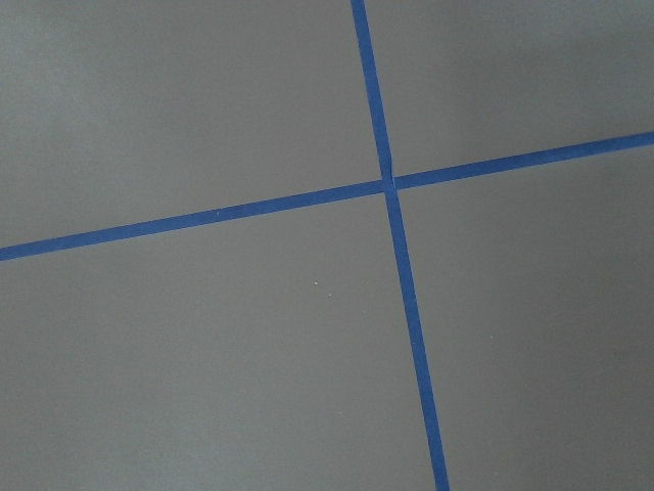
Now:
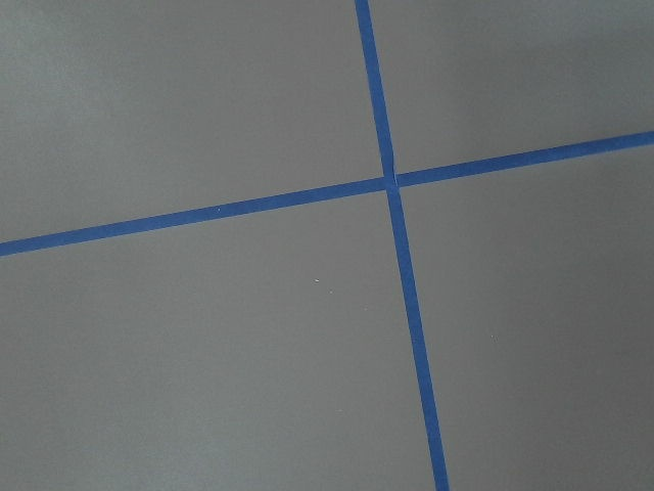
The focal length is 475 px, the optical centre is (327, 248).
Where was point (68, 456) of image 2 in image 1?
[69, 461]
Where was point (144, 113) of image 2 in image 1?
[143, 117]
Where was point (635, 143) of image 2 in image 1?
[632, 144]
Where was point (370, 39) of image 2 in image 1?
[367, 42]
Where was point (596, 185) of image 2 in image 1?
[593, 186]
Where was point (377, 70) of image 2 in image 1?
[374, 73]
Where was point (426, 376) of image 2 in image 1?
[426, 378]
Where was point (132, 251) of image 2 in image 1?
[131, 255]
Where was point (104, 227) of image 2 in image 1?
[104, 232]
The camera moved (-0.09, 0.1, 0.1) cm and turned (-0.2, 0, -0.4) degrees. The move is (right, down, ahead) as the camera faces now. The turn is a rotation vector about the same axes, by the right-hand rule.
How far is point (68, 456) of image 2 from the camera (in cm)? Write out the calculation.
Match in image 1: (69, 461)
Lens distortion: small
Corrected for the turn = (69, 461) rotated by (0.2, 0, 0.4) degrees = (68, 457)
Shift in y = 457 - 456 = 1 px, too small to triangulate
Depth by eye ≈ 37.7 cm
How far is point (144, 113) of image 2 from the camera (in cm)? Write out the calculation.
Match in image 1: (143, 117)
Lens distortion: small
Corrected for the turn = (143, 117) rotated by (0.2, 0, 0.4) degrees = (144, 114)
Shift in y = 114 - 113 = 1 px, too small to triangulate
Depth by eye ≈ 37.1 cm
